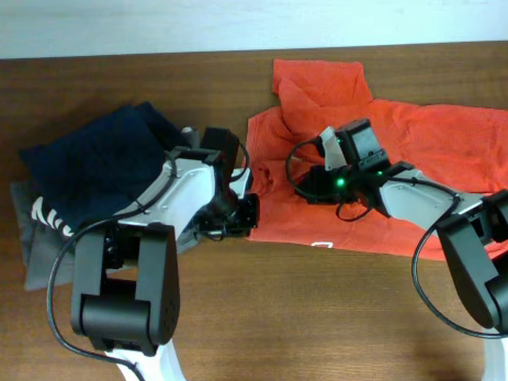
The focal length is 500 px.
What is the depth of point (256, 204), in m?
0.853
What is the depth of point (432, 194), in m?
0.614
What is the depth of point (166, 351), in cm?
58.4
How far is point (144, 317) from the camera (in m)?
0.495
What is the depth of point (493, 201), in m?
0.541
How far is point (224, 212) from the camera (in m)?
0.796
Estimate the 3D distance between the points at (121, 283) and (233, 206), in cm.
30.4
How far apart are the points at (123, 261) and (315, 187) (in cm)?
37.4
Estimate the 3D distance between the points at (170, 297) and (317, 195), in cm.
37.1
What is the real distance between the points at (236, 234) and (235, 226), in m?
0.022
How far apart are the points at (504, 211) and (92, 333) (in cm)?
44.3
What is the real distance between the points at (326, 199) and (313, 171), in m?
0.053
